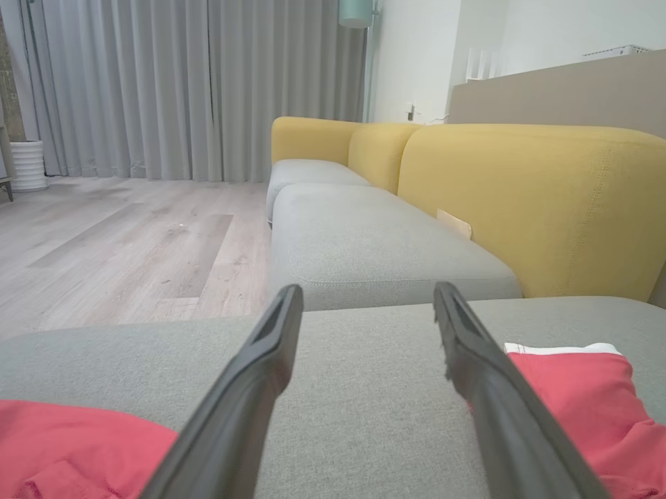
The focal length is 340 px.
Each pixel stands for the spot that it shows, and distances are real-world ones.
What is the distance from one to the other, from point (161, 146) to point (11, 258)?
2.184m

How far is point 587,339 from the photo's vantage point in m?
0.410

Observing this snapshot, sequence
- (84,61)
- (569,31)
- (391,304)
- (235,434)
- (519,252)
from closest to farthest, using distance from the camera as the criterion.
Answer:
(235,434)
(391,304)
(519,252)
(569,31)
(84,61)

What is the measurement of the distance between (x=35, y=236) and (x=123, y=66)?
84.14 inches

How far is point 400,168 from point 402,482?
163.3 centimetres

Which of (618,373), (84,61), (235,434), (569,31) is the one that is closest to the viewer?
(235,434)

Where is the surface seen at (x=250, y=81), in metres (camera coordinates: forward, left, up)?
(3.394, 0.780, 1.618)

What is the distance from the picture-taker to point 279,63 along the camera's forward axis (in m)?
3.375

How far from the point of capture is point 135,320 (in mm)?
1106

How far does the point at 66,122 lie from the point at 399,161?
323.8 centimetres

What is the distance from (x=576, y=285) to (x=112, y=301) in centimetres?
140.0

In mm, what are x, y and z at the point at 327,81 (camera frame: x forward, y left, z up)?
(3492, 51, 1695)

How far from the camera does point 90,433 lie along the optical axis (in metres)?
0.249

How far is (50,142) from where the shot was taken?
329.6 centimetres

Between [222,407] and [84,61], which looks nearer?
[222,407]

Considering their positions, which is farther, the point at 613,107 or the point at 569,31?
the point at 569,31

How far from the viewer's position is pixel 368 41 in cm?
339.1

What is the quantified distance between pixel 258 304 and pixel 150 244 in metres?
0.844

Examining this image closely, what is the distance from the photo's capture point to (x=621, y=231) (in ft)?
2.124

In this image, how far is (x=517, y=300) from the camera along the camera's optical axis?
553 mm

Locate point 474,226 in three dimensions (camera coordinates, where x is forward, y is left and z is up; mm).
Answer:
(1016, -437, 73)

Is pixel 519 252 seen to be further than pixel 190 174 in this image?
No

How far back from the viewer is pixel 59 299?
121.5 cm
